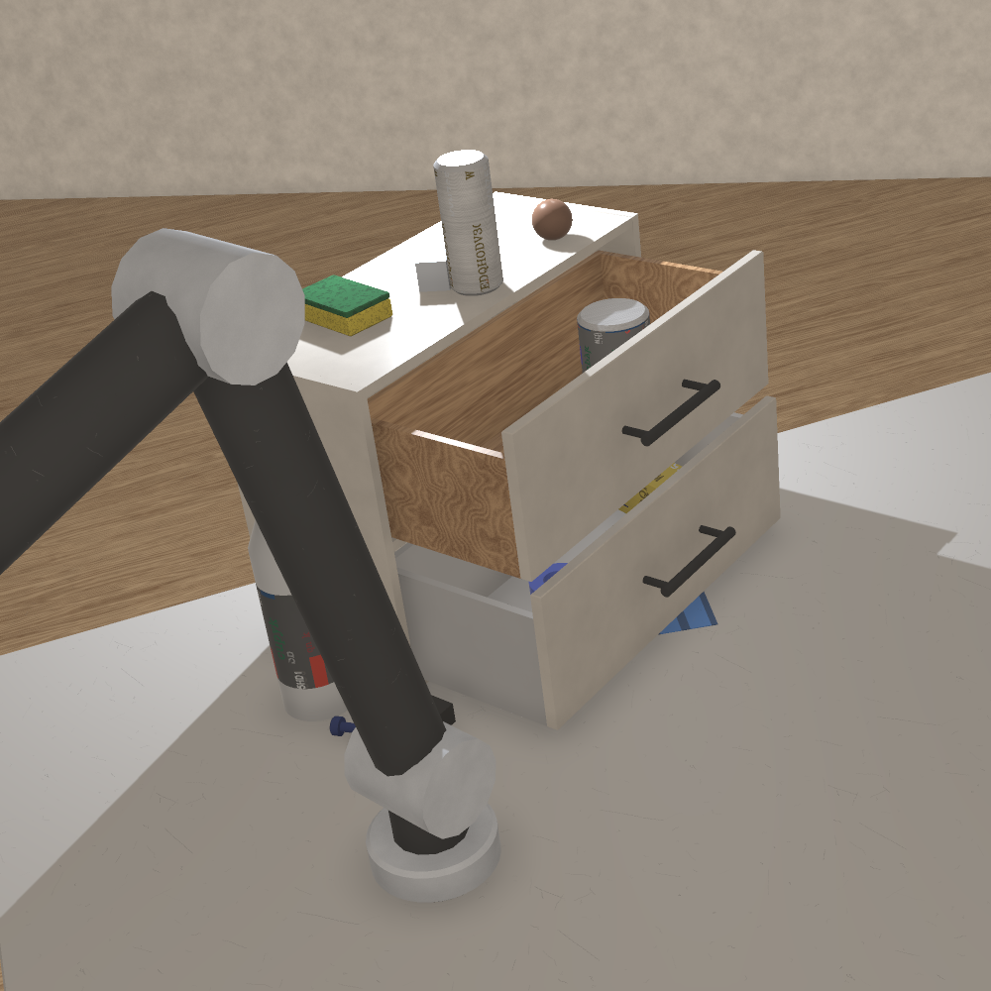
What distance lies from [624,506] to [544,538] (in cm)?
40.6

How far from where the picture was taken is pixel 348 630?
1.24 metres

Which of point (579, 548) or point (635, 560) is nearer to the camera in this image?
point (635, 560)

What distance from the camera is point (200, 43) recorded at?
16.503 feet

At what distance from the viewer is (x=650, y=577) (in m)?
1.61

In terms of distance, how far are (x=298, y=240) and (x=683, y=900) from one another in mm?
3726

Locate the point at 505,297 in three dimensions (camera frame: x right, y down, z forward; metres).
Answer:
(0.010, -0.194, 1.614)

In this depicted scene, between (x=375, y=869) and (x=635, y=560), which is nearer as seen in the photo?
(x=375, y=869)

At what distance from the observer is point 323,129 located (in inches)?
199.78

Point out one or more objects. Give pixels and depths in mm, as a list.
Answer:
- sponge (345, 305): 1577 mm
- ball (552, 219): 1700 mm

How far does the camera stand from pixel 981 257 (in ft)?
13.66

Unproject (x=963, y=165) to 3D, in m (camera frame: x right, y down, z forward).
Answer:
(1.317, -0.927, 4.632)

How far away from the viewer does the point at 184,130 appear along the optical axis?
519.8cm

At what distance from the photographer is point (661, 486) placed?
161.5 cm

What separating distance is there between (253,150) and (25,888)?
3991 millimetres

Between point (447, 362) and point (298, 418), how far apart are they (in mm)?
504

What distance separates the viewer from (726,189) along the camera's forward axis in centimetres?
478.7
